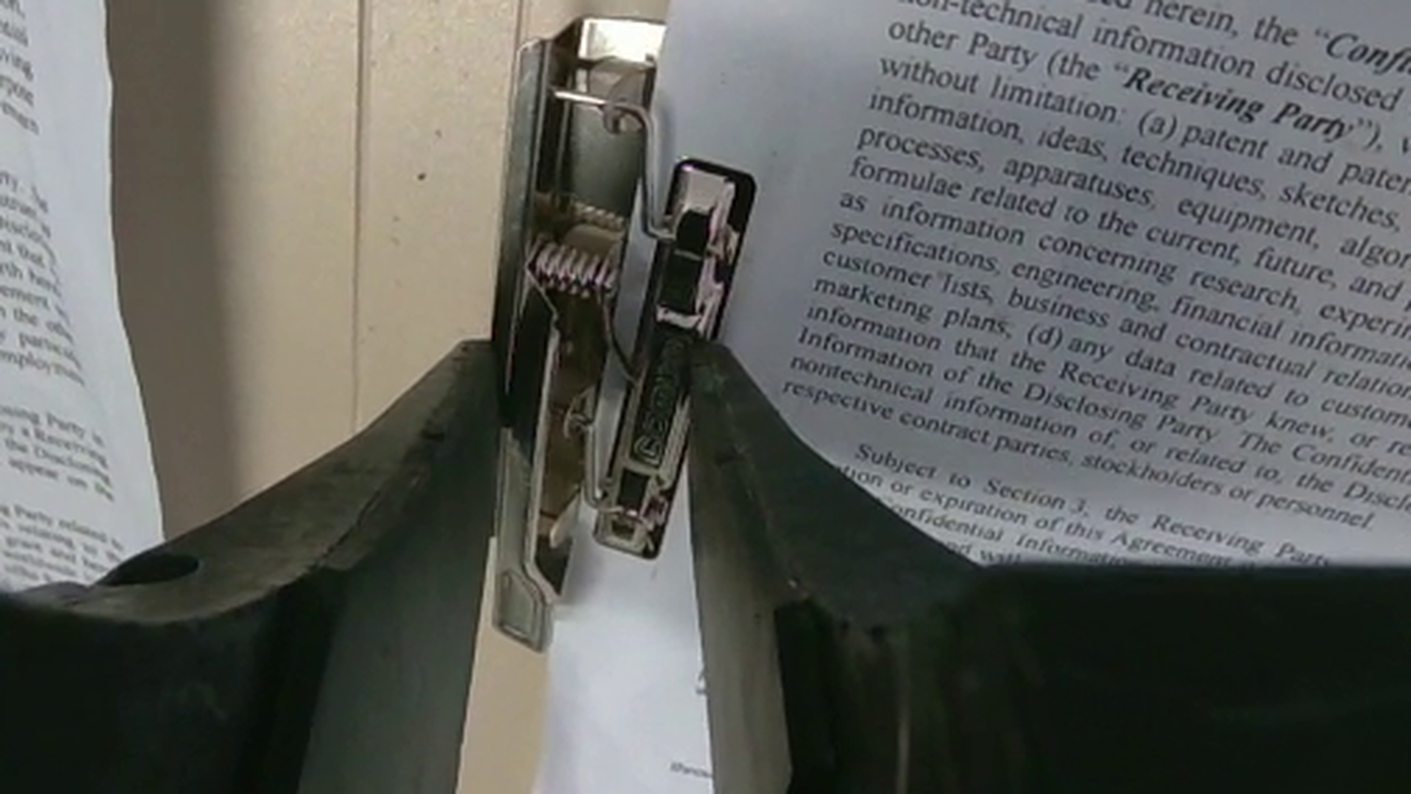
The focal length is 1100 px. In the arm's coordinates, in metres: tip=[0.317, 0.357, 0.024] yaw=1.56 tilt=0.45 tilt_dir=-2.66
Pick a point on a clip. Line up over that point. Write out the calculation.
Clip: at (582, 99)
Going straight down, the gripper lands at: (591, 371)
Gap right in the image ~ -0.001 m
Gap up in the image ~ 0.038 m
Image right, in the arm's axes = (cos(yaw), sin(yaw)) = (cos(1.56), sin(1.56)) = (0.011, 1.000)
Image up, in the arm's axes = (-sin(yaw), cos(yaw)) = (-1.000, 0.011)
Move = gap right * image right + gap up * image up = -0.001 * (0.011, 1.000) + 0.038 * (-1.000, 0.011) = (-0.038, -0.001) m
Target = tip + move = (0.317, 0.357) + (-0.038, -0.001) = (0.279, 0.356) m
Distance to move = sqrt((-0.038)**2 + (-0.001)**2) = 0.038 m
Lined up already (within 0.02 m)? 0.038 >= 0.02, so no
